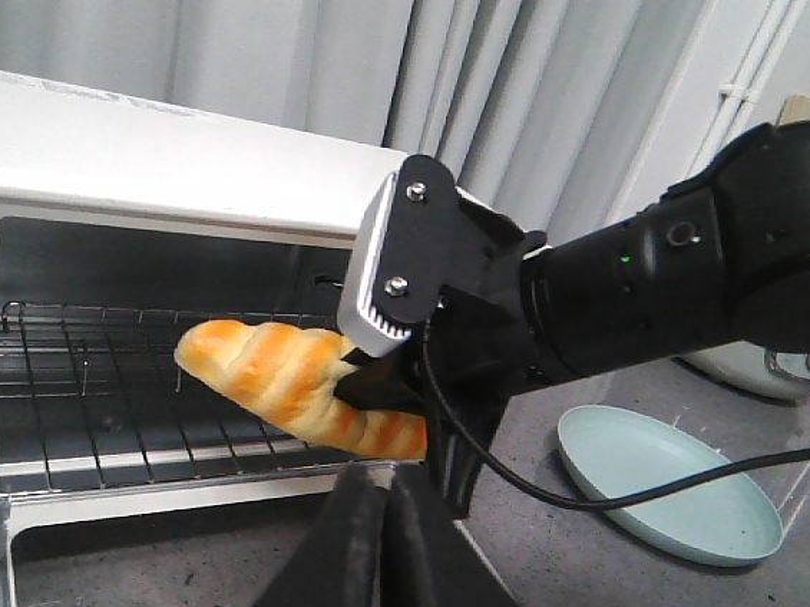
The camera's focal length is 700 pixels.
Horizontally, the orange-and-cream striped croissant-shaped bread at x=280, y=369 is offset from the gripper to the left.
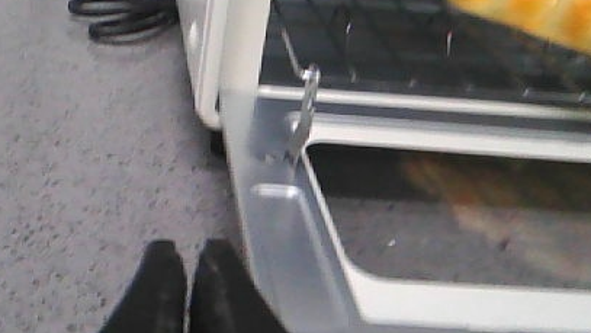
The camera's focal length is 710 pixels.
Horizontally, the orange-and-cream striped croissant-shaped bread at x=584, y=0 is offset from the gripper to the right.
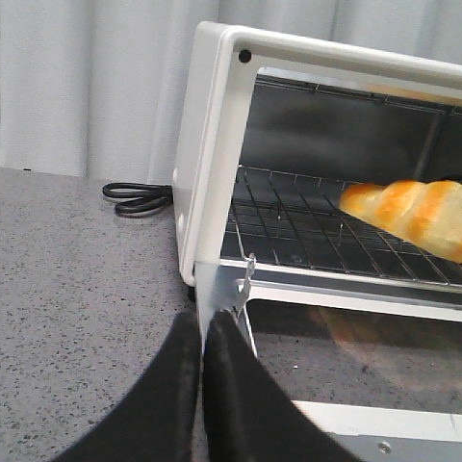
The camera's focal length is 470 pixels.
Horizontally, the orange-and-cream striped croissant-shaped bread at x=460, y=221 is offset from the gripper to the right.
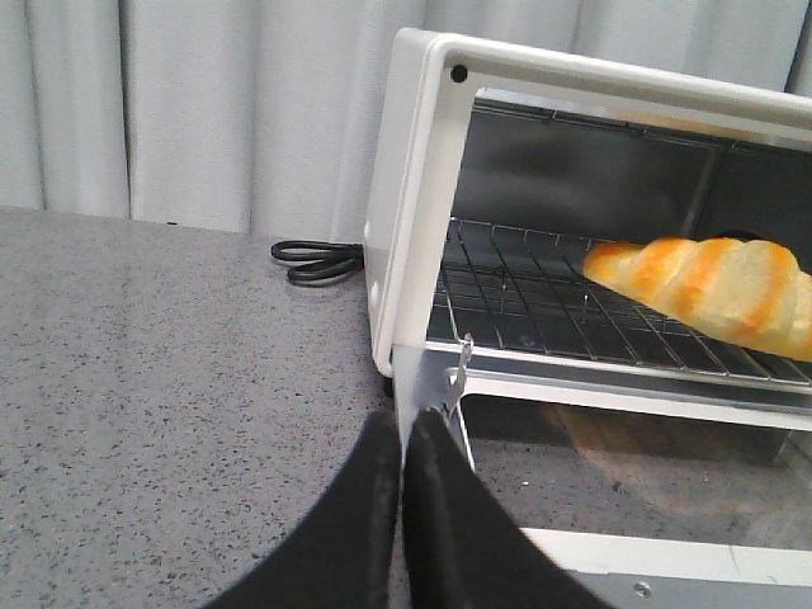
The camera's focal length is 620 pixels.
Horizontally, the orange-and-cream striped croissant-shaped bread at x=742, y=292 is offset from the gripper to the right.
